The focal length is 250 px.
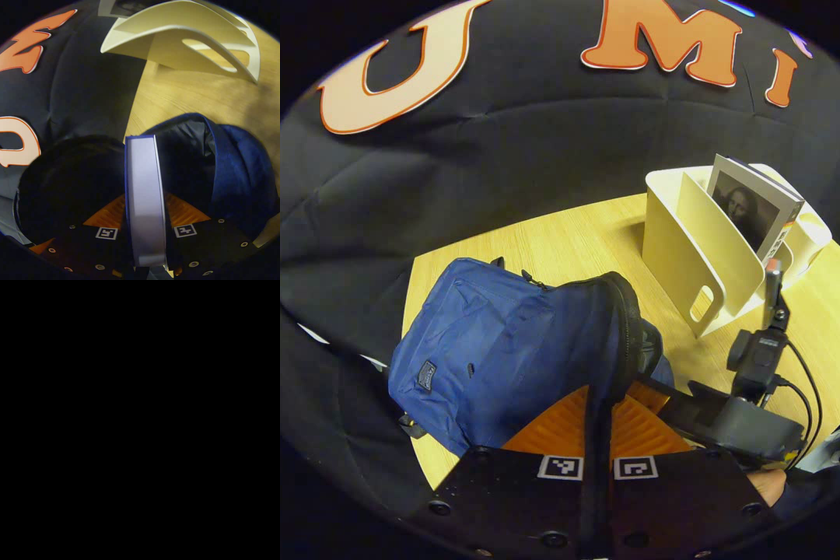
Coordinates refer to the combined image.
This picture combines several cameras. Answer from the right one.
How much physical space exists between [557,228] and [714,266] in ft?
1.20

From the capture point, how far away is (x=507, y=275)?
39.7 centimetres

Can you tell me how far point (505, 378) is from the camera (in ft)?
0.90

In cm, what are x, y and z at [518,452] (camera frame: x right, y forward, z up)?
(-1.7, 6.6, -6.8)

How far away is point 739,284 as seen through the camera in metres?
0.32

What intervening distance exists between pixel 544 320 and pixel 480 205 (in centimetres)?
35.7

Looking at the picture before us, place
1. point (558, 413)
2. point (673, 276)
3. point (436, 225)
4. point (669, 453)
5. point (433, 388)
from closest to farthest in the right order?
point (669, 453), point (558, 413), point (433, 388), point (673, 276), point (436, 225)

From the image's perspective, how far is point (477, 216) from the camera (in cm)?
54.3

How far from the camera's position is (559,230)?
57.9cm

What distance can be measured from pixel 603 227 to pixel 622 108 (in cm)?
31.4

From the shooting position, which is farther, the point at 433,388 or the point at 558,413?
the point at 433,388

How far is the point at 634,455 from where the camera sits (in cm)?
6.6

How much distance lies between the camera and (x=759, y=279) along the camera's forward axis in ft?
0.89

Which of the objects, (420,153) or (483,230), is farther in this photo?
(483,230)

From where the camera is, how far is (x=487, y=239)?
0.60m

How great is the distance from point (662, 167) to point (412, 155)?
55.5 cm

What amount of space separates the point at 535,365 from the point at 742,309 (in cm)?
36.7

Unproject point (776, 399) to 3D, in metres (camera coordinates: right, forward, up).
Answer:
(0.346, 0.242, -0.223)

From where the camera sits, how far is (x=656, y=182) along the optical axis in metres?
0.38

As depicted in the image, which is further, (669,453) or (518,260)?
(518,260)

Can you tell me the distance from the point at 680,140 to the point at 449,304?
617 mm

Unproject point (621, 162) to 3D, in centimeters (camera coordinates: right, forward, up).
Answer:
(12.9, 49.4, 30.5)

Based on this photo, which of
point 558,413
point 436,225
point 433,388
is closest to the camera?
point 558,413
